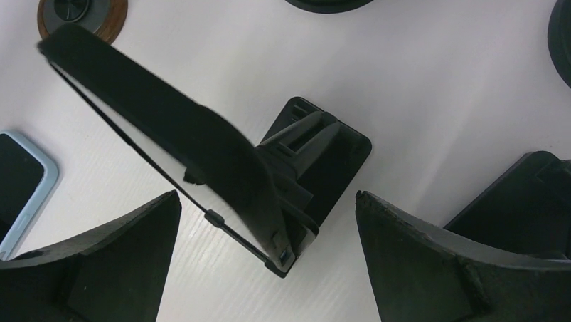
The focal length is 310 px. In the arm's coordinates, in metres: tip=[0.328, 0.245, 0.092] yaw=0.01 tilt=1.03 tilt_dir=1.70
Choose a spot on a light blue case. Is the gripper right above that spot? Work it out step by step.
Light blue case: pixel (38, 197)
Where the gripper would land: (266, 197)
Error right in the picture: about -0.221 m
Error up in the picture: about 0.002 m
Picture right, in the arm's axes = (cos(yaw), sin(yaw)) = (cos(0.01), sin(0.01)) = (1.000, 0.010)
Picture up, in the arm's axes = (-sin(yaw), cos(yaw)) = (-0.010, 1.000)
Move = error right * picture right + error up * picture up = -0.221 * (1.000, 0.010) + 0.002 * (-0.010, 1.000) = (-0.221, 0.000) m
Goal = tip + move = (0.328, 0.245) + (-0.221, 0.000) = (0.107, 0.245) m
Length of the move = sqrt((-0.221)^2 + 0.000^2) = 0.221 m
Lined up (within 0.02 m)? 0.221 >= 0.02, so no
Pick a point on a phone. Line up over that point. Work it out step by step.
Phone: pixel (15, 174)
Where the gripper would land: (266, 197)
Error right in the picture: about -0.246 m
Error up in the picture: about 0.022 m
Picture right, in the arm's axes = (cos(yaw), sin(yaw)) = (cos(0.01), sin(0.01)) = (1.000, 0.010)
Picture up, in the arm's axes = (-sin(yaw), cos(yaw)) = (-0.010, 1.000)
Move = error right * picture right + error up * picture up = -0.246 * (1.000, 0.010) + 0.022 * (-0.010, 1.000) = (-0.246, 0.020) m
Goal = tip + move = (0.328, 0.245) + (-0.246, 0.020) = (0.082, 0.265) m
Length of the move = sqrt((-0.246)^2 + 0.020^2) = 0.247 m
Lined up already (within 0.02 m)? 0.247 >= 0.02, so no
